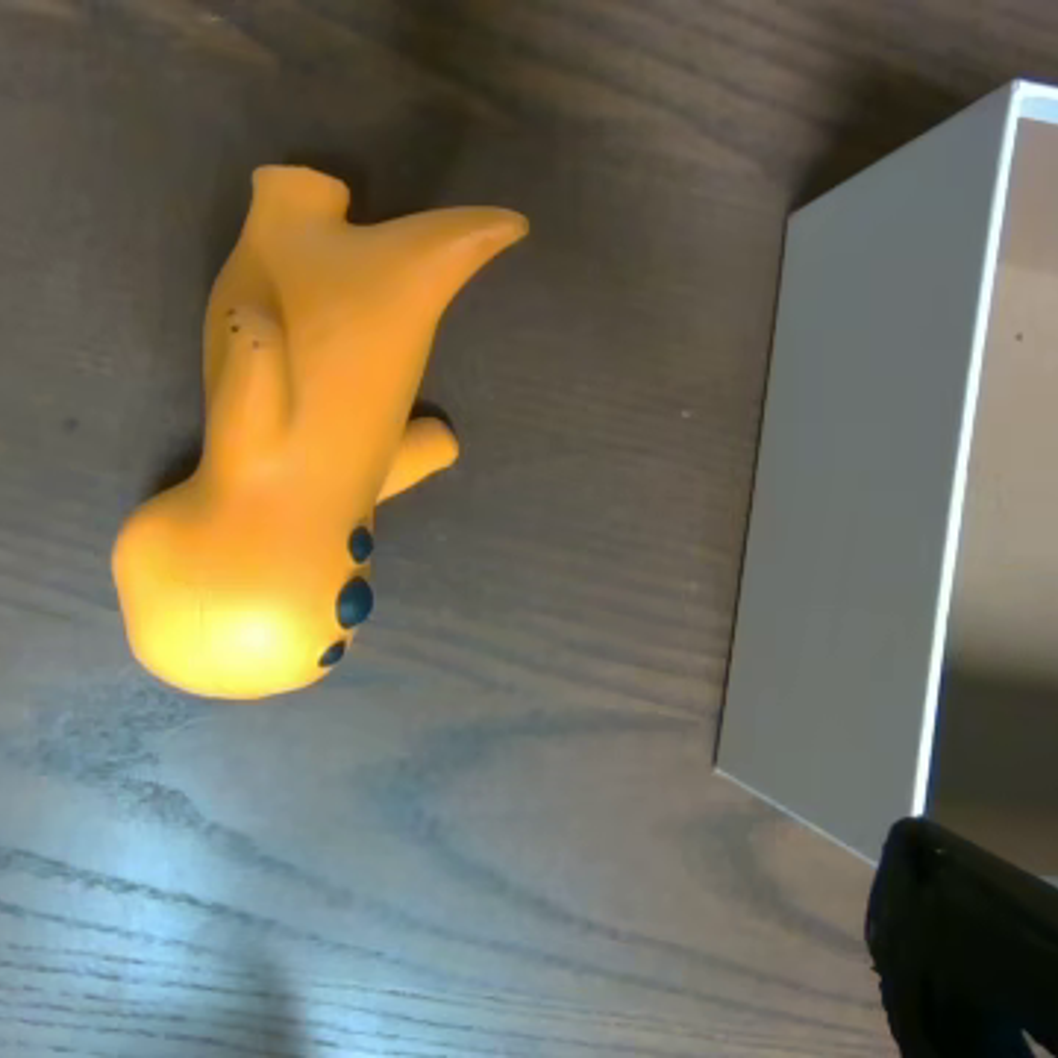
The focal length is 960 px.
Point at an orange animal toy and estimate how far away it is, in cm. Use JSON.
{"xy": [245, 545], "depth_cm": 23.3}
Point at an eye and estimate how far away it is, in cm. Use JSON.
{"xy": [357, 598], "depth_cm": 24.2}
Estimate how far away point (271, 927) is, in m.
0.299
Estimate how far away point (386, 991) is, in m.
0.304
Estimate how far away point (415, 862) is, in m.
0.305
